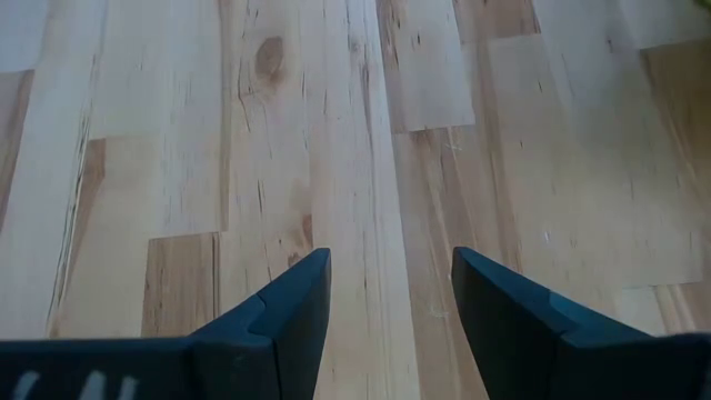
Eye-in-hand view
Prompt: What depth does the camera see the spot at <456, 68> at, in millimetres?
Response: It's 196 mm away.

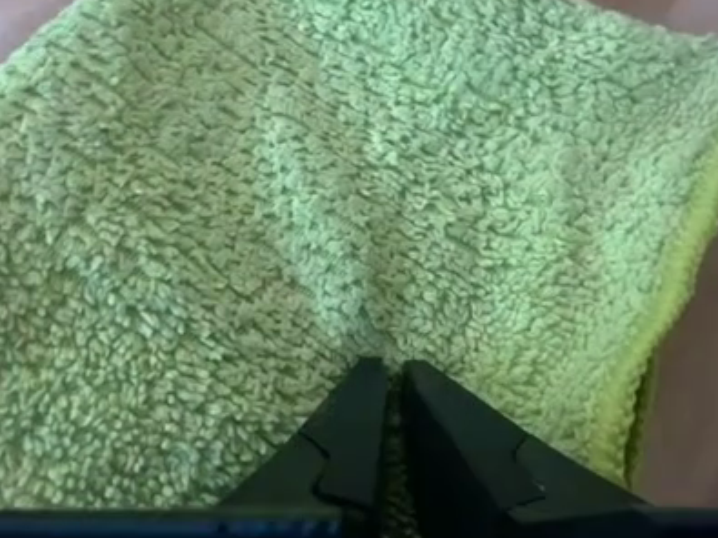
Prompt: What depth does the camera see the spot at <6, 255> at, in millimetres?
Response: It's 101 mm away.

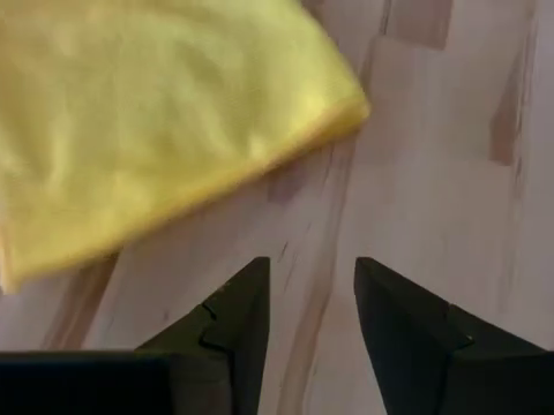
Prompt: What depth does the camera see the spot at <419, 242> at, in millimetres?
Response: It's 179 mm away.

